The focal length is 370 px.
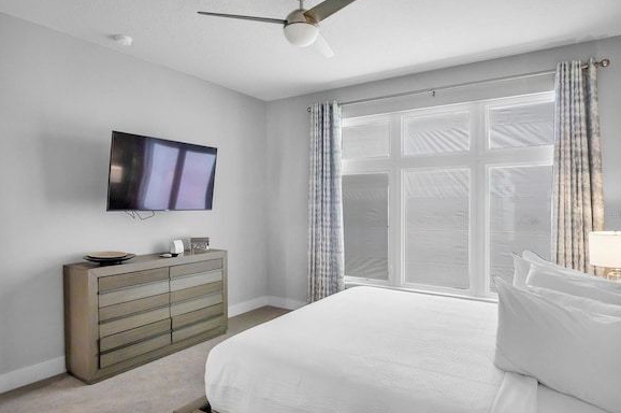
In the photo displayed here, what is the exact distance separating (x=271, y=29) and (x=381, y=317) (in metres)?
2.42

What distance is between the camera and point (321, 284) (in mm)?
4565

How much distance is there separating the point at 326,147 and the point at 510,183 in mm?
2091

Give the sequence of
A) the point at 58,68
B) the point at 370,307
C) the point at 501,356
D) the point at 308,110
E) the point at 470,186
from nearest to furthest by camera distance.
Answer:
the point at 501,356
the point at 370,307
the point at 58,68
the point at 470,186
the point at 308,110

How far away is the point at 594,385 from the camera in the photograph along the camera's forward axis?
129cm

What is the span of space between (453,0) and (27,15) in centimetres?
321

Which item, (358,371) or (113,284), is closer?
(358,371)

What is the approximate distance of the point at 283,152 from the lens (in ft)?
16.8

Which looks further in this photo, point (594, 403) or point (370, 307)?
point (370, 307)

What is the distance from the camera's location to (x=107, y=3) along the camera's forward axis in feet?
8.68

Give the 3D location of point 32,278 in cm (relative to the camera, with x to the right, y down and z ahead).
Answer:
(-223, 57, 289)

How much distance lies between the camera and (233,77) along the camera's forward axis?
4248 millimetres

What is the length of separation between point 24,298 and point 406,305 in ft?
9.70

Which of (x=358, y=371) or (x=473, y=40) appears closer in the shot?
(x=358, y=371)

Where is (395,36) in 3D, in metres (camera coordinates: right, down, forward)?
(0.74, -1.48, 3.21)

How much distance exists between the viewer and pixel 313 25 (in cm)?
225

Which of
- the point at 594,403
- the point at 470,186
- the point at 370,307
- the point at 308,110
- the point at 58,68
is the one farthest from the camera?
the point at 308,110

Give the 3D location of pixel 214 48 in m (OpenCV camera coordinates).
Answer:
(-0.90, -1.47, 3.44)

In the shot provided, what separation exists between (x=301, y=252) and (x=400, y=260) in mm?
1348

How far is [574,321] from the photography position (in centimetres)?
143

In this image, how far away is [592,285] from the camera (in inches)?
75.0

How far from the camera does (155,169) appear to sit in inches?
135

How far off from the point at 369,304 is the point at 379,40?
90.4 inches
